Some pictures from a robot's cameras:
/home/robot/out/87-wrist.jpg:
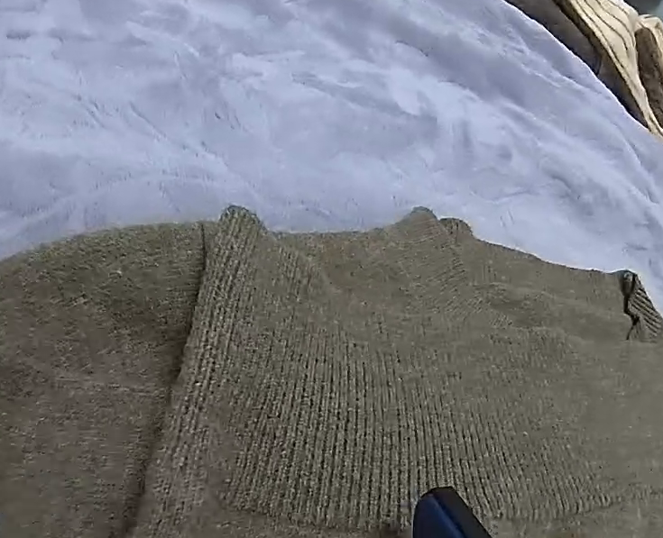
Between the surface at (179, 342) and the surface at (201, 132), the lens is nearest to the surface at (179, 342).
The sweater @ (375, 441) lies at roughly 14 cm from the camera.
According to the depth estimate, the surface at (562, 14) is 53 cm from the camera.
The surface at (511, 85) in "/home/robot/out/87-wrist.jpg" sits 35 cm from the camera.
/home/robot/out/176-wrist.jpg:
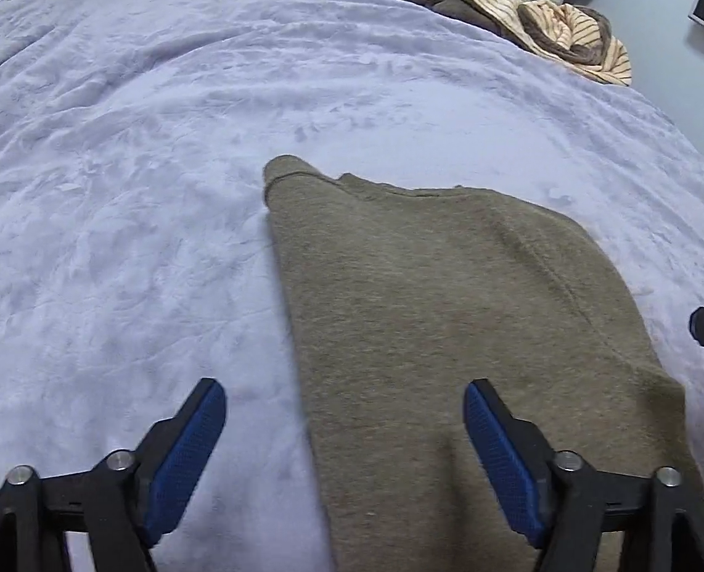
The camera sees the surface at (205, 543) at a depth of 14 cm.
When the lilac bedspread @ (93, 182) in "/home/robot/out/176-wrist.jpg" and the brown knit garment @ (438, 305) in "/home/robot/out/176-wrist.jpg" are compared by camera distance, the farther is the lilac bedspread.
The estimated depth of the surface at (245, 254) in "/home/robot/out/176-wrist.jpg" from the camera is 25 cm.
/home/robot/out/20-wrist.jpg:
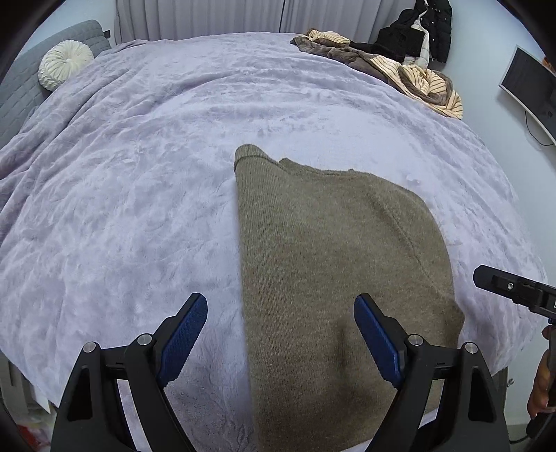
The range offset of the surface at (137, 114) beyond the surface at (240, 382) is 21 cm.
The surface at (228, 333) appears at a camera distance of 16 cm.
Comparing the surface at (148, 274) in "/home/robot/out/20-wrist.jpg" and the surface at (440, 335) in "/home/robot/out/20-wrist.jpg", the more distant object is the surface at (148, 274) in "/home/robot/out/20-wrist.jpg".
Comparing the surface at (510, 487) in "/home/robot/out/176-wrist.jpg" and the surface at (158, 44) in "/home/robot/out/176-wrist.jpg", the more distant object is the surface at (158, 44) in "/home/robot/out/176-wrist.jpg".
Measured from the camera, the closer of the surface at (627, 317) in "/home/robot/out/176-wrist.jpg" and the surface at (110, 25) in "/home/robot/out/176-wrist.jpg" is the surface at (627, 317) in "/home/robot/out/176-wrist.jpg".
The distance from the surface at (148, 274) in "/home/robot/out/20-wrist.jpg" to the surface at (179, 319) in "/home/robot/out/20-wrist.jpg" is 13 cm.
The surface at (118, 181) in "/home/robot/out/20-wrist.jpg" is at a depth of 25 cm.
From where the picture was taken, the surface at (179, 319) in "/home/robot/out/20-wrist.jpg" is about 8 cm away.
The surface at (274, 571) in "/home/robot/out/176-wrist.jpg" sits 13 cm from the camera.
